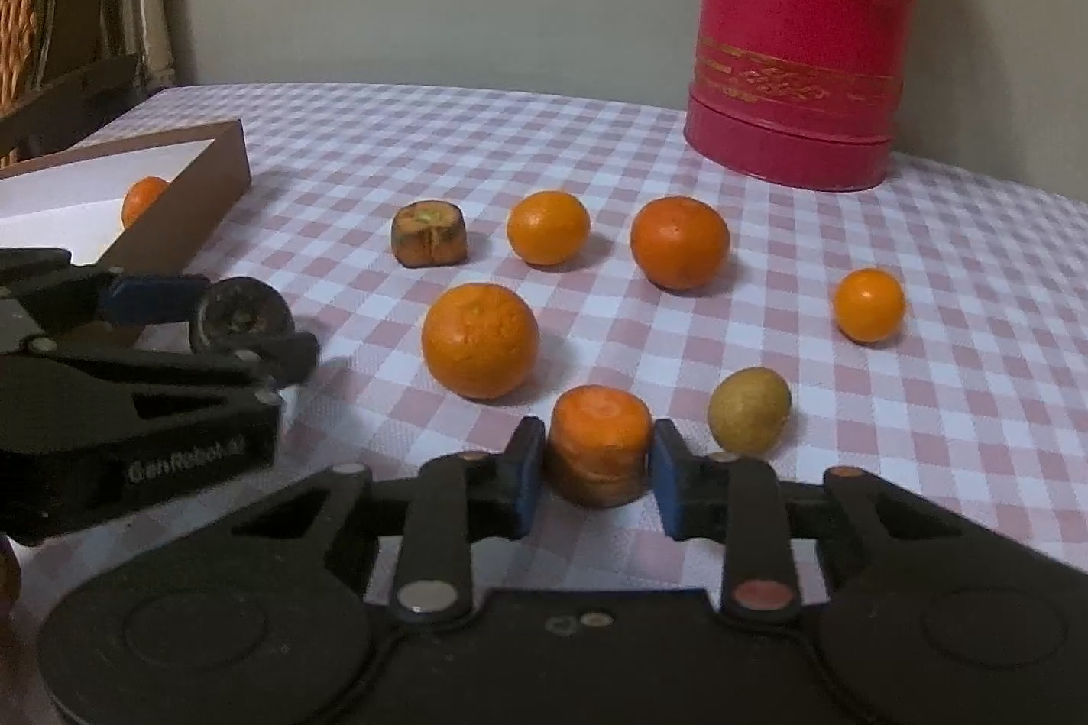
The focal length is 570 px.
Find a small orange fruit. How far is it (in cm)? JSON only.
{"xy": [481, 333], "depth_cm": 16.9}
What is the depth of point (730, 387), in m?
0.163
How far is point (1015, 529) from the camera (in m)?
0.139
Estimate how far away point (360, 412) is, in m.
0.176
